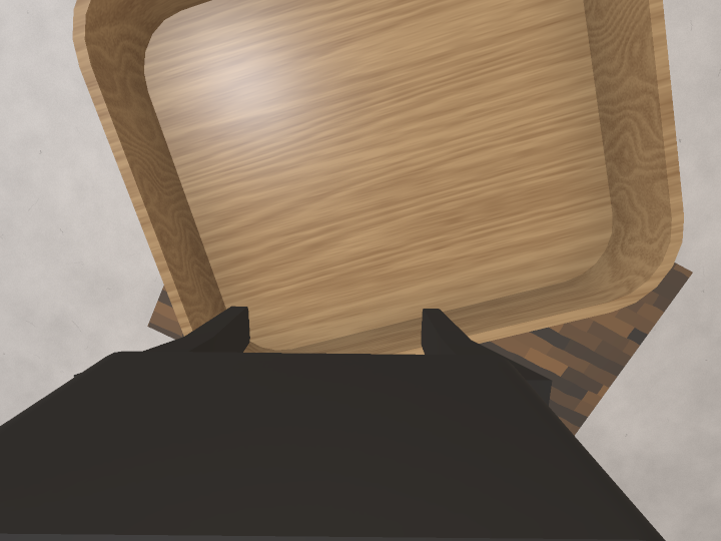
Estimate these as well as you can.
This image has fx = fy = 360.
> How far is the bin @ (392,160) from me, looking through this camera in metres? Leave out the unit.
0.243
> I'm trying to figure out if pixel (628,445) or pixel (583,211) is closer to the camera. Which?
pixel (583,211)
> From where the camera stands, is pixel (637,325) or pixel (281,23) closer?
pixel (281,23)
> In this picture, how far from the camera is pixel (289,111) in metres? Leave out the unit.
0.239
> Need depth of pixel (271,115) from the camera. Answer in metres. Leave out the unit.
0.240
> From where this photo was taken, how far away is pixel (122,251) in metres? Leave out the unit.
0.268
